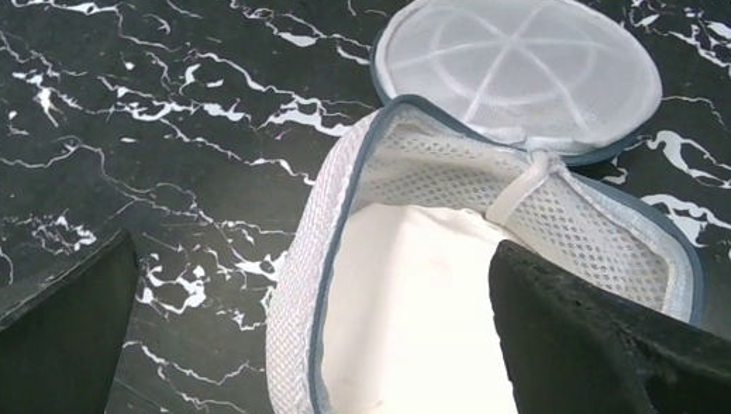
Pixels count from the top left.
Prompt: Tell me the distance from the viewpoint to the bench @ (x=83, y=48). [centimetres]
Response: ~42.0 centimetres.

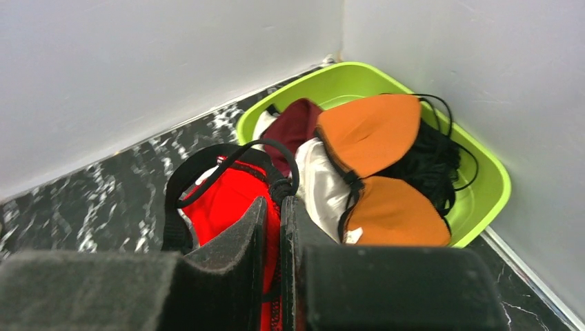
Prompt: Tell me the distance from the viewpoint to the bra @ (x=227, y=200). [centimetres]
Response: ~17.2 centimetres.

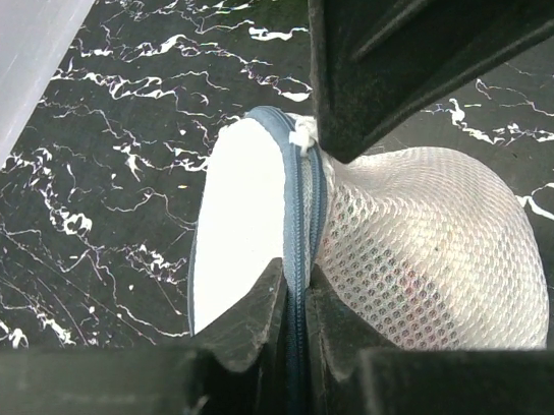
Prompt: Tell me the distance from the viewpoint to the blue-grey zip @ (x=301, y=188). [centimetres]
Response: ~12.9 centimetres.

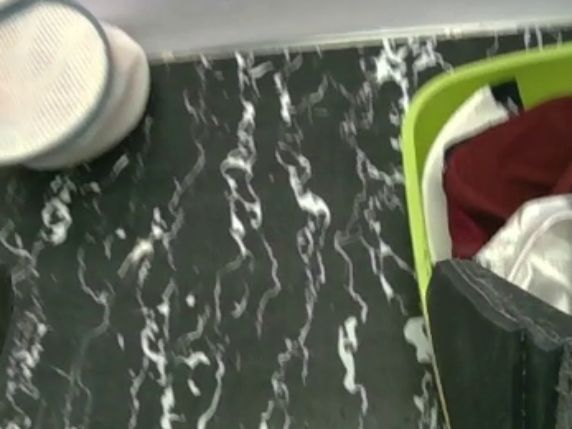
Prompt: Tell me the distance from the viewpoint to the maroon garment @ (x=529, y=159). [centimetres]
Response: ~44.7 centimetres.

